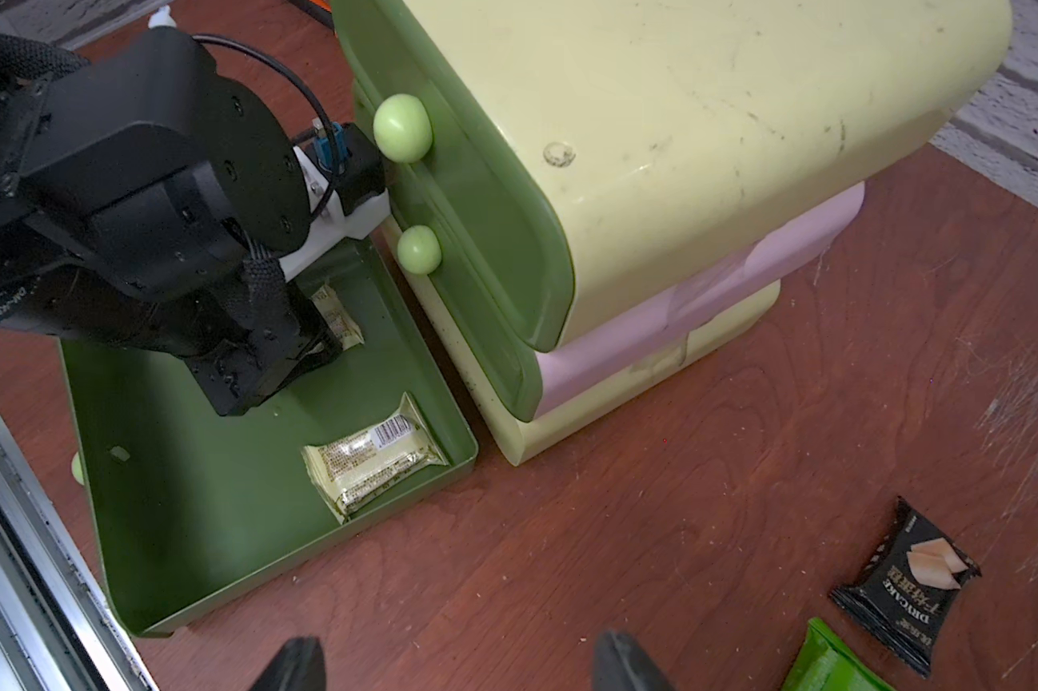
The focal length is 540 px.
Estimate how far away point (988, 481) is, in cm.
35.8
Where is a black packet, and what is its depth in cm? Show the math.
Pixel: (900, 598)
Edge pixels: (877, 637), (948, 539)
Size in the image = √((948 - 877)² + (637 - 539)²) = 121 px
Actual size ≈ 7.5 cm
Depth = focal length · actual size / size in the image = 540 · 7.5 / 121 = 33.5 cm
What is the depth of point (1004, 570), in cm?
33.4
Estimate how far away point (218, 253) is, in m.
0.177
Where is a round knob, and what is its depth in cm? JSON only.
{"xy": [405, 136], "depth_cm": 20.5}
